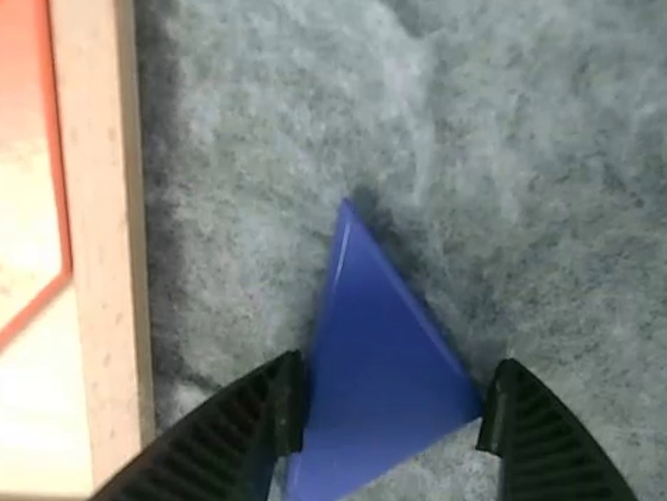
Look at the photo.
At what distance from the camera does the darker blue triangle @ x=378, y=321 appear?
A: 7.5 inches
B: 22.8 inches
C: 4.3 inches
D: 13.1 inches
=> C
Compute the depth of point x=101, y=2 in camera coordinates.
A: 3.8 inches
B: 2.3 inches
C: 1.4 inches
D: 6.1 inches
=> A
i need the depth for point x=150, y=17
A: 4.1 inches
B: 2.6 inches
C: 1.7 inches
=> A
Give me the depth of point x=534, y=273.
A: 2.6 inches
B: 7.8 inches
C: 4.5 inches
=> C
